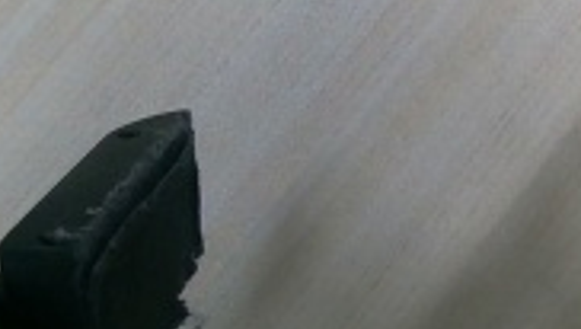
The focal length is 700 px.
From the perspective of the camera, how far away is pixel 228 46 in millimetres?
135

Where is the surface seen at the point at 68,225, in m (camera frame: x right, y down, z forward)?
(-0.021, 0.006, 0.071)

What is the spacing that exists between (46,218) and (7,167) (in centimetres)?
7.3

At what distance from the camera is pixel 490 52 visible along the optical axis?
12.6cm

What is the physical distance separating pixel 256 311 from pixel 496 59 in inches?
2.50

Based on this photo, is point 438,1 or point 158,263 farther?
point 438,1

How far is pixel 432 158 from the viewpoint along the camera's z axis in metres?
0.125

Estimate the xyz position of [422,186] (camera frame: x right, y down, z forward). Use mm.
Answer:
(24, 4, 125)

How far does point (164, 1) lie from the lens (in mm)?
139

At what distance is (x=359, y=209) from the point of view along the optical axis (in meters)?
0.127

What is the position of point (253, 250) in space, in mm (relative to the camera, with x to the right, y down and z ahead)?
(-6, 15, 129)

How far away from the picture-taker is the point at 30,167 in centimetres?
13.9

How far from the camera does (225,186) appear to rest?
132mm

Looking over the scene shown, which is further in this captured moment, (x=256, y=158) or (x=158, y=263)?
(x=256, y=158)

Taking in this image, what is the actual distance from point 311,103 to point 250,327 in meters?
0.042

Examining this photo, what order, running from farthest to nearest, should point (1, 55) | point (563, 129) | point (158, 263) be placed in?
point (1, 55), point (563, 129), point (158, 263)

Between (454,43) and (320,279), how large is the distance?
0.164ft

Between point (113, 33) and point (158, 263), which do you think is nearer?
point (158, 263)

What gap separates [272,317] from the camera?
0.127m

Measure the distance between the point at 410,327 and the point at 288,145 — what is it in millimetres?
39

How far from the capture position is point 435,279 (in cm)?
12.3

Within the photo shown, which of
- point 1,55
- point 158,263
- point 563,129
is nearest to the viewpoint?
point 158,263
